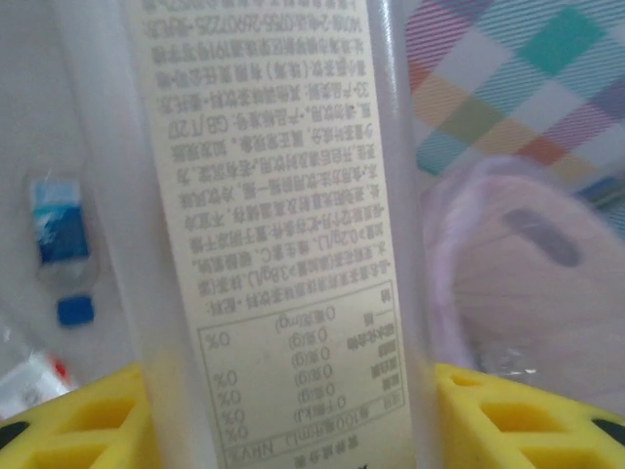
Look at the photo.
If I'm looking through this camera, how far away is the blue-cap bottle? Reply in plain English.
The camera is separated from the blue-cap bottle by 35.7 centimetres.
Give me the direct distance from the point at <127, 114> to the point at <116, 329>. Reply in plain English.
The distance from the point at <127, 114> to the point at <116, 329> is 40.2 centimetres.
